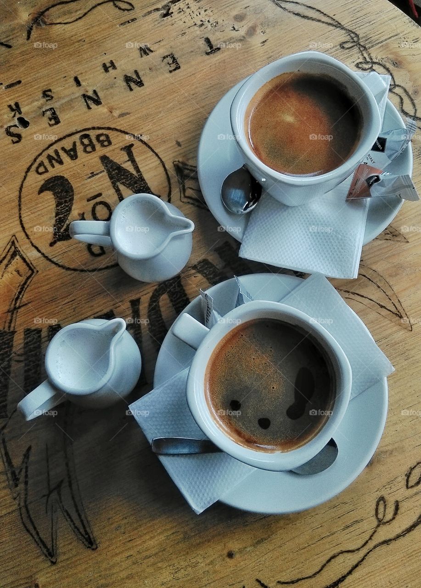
> If you measured straight from the white saucer at (345, 436) to the spoon bowl at (240, 191) with a ruler, what would you get? Report lengths in meters.
Around 0.175 m
> What depth does the camera see the spoon bowl at (240, 191) at? Report lengths in meters.
Around 0.506 m
> What distance separates the white saucer at (345, 436) from the camera? Report lengths in meters.
Around 0.487 m
> What's the camera depth reading for the white coffee cup at (203, 359)? Report lengths in meters.
Around 0.452 m
